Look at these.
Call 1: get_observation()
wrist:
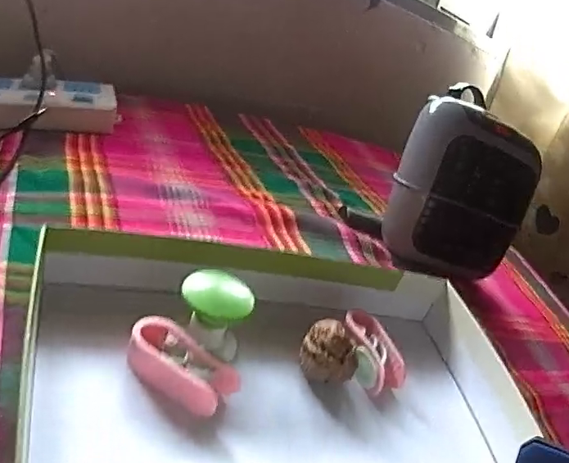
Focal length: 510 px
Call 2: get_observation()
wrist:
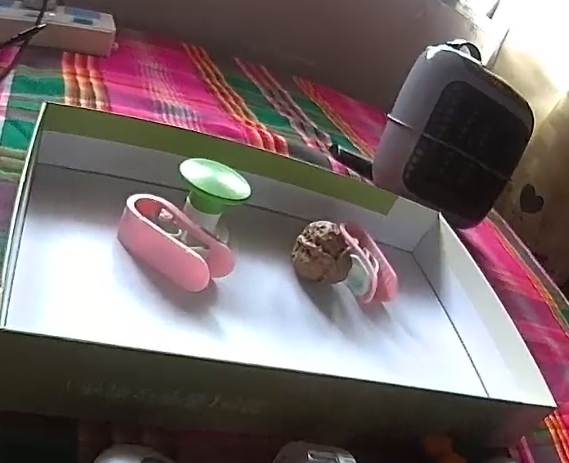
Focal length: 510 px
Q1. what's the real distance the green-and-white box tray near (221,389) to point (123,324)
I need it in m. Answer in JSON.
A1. {"result_m": 0.055}

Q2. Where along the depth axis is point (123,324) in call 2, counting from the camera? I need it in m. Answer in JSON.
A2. {"result_m": 0.169}

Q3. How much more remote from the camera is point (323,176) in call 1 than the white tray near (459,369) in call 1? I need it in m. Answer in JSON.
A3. {"result_m": 0.210}

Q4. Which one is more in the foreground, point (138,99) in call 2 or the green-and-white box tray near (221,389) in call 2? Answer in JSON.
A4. {"result": "green-and-white box tray near (221,389) in call 2"}

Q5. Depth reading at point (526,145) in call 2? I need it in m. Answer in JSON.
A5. {"result_m": 0.386}

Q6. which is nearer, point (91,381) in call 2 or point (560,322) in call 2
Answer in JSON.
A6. {"result": "point (91,381) in call 2"}

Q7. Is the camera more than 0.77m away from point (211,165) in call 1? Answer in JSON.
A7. {"result": false}

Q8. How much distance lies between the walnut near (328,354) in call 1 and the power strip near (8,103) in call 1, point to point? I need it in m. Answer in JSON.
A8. {"result_m": 0.326}

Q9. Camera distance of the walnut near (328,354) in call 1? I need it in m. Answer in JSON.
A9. {"result_m": 0.227}

